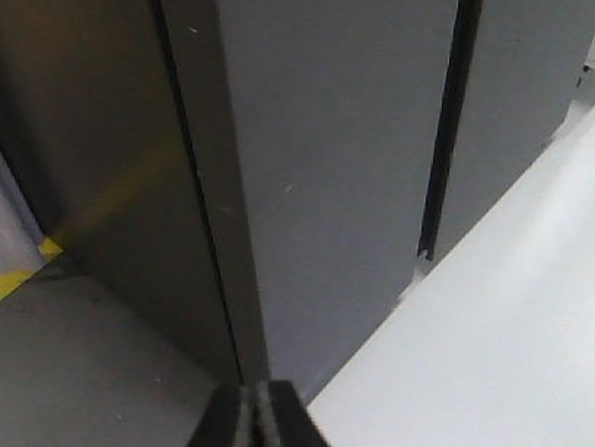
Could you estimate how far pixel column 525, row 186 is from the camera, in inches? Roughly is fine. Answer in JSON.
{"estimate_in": 56}
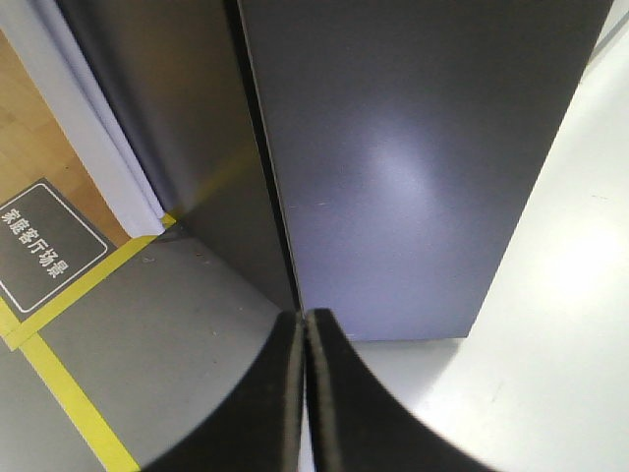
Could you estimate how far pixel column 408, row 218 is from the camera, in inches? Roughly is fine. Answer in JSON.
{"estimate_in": 29}
